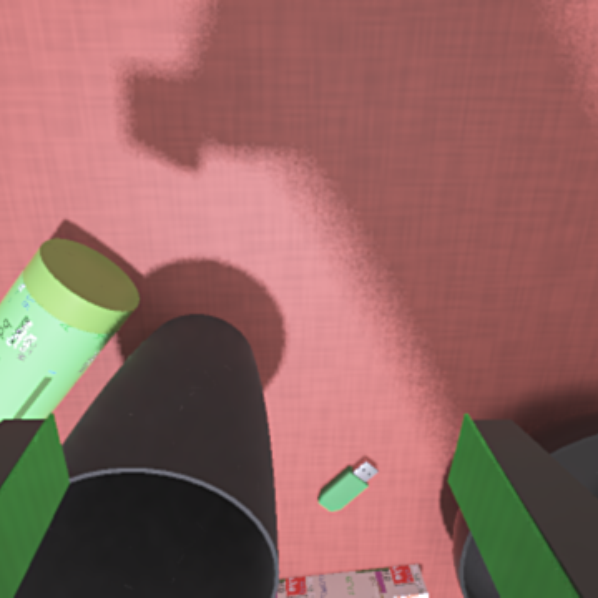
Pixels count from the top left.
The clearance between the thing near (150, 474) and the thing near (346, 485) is 8.5 cm.
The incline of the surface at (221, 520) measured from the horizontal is 87 deg.
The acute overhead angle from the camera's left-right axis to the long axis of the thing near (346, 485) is 47 deg.
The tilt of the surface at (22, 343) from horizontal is 9 deg.
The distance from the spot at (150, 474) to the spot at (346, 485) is 13.2 cm.
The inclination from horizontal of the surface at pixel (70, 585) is 89 deg.
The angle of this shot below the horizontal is 69 deg.
